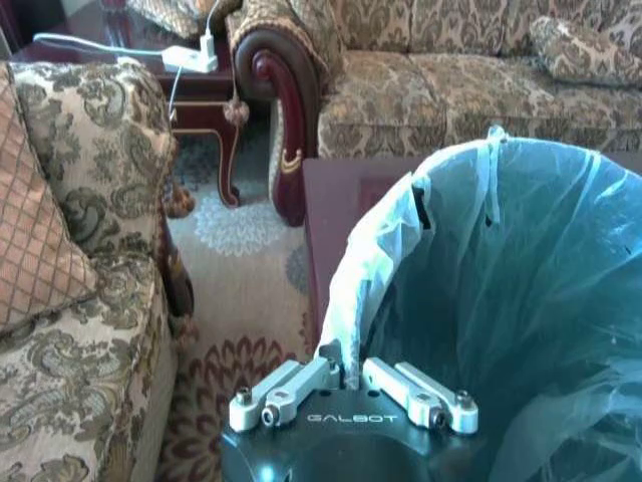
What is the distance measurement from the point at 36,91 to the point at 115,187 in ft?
0.709

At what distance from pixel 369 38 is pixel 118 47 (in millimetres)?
1157

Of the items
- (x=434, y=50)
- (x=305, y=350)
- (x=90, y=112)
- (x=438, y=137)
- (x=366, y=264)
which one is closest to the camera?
(x=366, y=264)

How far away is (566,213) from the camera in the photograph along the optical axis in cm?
22.7

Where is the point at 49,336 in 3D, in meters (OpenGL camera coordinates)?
(-0.509, -0.131, -0.597)

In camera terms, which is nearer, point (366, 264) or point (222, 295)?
point (366, 264)

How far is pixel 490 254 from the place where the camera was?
0.800 feet

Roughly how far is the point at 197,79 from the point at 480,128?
45.10 inches

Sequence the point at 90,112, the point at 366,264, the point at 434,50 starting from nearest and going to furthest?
the point at 366,264 < the point at 90,112 < the point at 434,50

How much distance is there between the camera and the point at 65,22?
1573mm

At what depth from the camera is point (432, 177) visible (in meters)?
0.217

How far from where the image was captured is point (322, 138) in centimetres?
131.7

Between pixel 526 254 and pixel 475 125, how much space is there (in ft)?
4.091

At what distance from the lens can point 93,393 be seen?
0.551 meters

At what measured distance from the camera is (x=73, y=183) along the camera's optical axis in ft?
2.370

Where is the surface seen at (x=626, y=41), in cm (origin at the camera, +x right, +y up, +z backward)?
(155.5, 77.5, -167.9)

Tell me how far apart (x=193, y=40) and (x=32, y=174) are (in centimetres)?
96.8

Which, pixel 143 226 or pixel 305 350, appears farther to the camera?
pixel 305 350

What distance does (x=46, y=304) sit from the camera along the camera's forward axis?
0.612 metres

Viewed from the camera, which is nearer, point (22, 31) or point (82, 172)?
point (82, 172)

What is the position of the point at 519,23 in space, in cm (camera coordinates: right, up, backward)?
(104.3, 88.2, -174.1)

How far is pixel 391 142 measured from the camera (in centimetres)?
132.6

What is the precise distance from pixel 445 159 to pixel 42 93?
88.5cm
